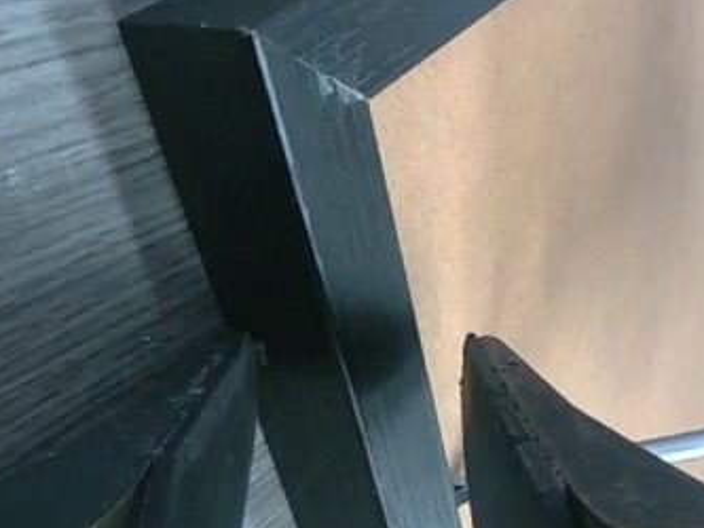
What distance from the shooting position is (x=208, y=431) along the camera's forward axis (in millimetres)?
106

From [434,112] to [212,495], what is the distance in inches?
3.54

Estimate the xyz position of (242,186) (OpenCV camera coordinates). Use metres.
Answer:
(-0.015, -0.011, 0.128)

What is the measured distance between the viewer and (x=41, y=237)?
0.120m

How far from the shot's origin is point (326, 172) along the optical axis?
4.94 inches

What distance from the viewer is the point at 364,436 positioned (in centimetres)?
14.5

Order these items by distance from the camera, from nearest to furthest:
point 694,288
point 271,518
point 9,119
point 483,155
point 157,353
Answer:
point 9,119
point 157,353
point 271,518
point 483,155
point 694,288

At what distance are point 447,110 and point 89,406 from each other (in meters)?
0.087

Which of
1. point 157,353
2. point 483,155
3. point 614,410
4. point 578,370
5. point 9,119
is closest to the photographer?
point 9,119

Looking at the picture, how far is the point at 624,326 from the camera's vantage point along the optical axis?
10.97 inches

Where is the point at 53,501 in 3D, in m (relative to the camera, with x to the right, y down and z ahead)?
(-0.025, 0.020, 0.077)

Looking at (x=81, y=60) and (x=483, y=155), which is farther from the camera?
(x=483, y=155)

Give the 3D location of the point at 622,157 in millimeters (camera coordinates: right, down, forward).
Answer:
(76, -30, 255)

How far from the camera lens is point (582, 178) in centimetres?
23.5

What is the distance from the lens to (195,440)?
0.099 metres

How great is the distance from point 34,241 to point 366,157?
0.154ft

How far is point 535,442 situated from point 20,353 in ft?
0.223

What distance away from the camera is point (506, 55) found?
19.1 centimetres

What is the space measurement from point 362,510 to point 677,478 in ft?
0.268

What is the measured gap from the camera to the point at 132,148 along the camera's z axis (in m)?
0.128

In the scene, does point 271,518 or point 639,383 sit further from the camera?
point 639,383

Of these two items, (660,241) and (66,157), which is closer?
(66,157)

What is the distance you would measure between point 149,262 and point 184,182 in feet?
0.043
